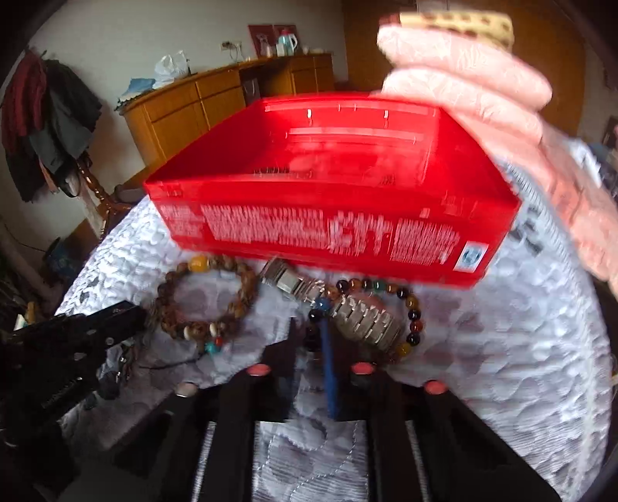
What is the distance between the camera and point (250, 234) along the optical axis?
14.3 centimetres

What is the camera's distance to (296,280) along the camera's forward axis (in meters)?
0.144

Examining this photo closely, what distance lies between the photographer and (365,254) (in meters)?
0.131

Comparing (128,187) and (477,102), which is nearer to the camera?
(477,102)

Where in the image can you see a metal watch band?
(363, 313)

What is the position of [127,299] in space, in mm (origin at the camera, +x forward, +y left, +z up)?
(154, 151, -30)

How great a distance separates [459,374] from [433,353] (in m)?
0.020

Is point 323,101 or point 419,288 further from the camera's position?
point 323,101

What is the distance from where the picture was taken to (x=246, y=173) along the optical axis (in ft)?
0.842

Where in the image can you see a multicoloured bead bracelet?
(410, 305)

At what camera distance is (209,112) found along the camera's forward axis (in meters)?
1.256

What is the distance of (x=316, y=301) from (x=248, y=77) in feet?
6.709

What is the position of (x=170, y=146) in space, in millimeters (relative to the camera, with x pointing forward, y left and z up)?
(1161, 863, 726)

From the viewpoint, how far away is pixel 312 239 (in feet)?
0.435

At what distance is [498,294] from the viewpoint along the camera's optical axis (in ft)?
0.404

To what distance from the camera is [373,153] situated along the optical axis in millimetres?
263

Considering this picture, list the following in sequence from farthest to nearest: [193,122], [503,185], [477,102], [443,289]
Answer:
[193,122]
[477,102]
[443,289]
[503,185]

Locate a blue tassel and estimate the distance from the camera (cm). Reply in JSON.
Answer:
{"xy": [330, 382], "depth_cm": 7.5}

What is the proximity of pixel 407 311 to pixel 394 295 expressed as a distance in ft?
0.043

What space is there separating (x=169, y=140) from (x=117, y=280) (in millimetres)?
1409
